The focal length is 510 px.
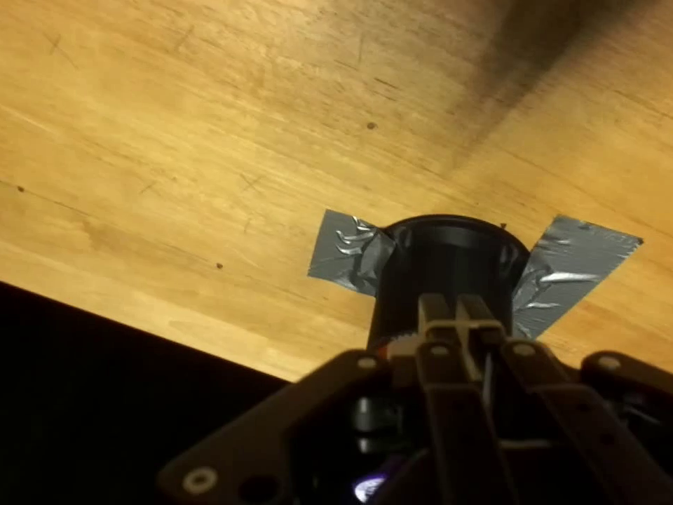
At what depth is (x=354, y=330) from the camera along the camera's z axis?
0.40 metres

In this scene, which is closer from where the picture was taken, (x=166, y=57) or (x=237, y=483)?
(x=237, y=483)

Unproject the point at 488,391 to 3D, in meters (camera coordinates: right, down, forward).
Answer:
(0.040, 0.036, 0.132)

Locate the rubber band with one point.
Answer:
[465, 325]

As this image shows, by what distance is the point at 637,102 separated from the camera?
0.670 feet

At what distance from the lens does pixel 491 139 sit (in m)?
0.23

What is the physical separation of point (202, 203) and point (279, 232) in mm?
49

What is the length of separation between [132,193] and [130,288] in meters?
0.12

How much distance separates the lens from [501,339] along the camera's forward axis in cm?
13.4

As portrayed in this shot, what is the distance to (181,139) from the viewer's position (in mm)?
276

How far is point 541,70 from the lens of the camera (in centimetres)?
20.3

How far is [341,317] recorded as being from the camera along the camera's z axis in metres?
0.39

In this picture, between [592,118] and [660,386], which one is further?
[592,118]

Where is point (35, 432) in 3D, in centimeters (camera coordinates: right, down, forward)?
(-27.1, 16.2, 47.6)

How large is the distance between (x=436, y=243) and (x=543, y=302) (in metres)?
0.09

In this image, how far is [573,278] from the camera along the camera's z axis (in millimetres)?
298

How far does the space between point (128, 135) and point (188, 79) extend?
0.06 m

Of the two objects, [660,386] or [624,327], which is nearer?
[660,386]
